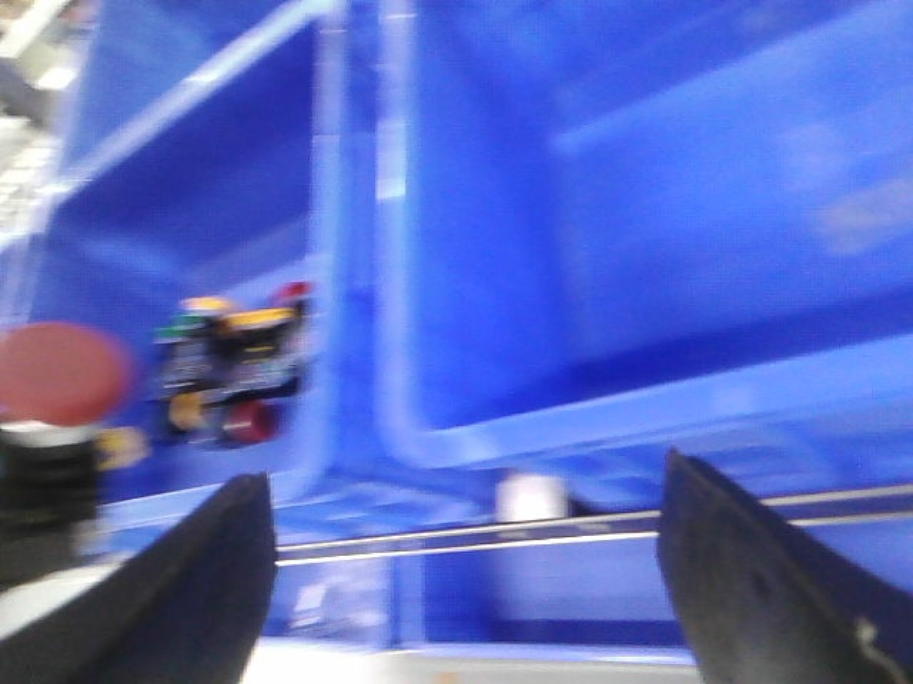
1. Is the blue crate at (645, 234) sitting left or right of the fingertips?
Should be right.
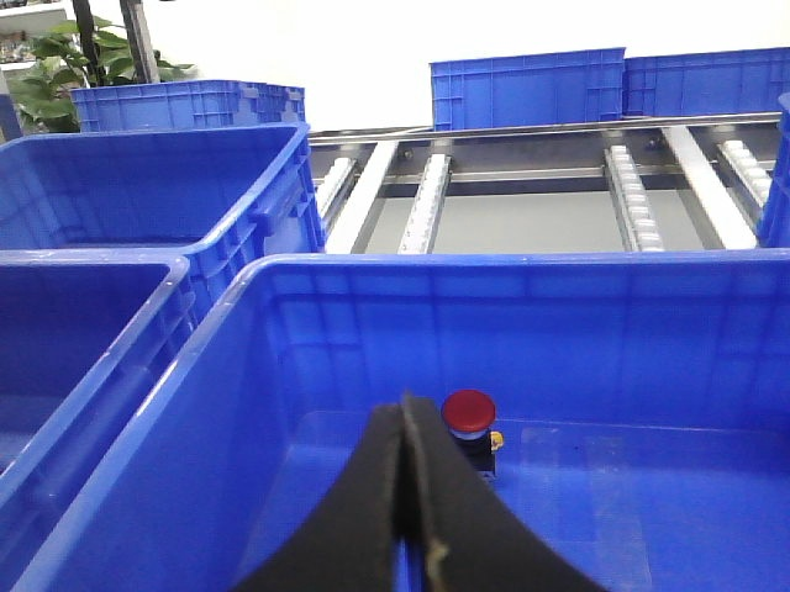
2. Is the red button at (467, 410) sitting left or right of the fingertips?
Should be right.
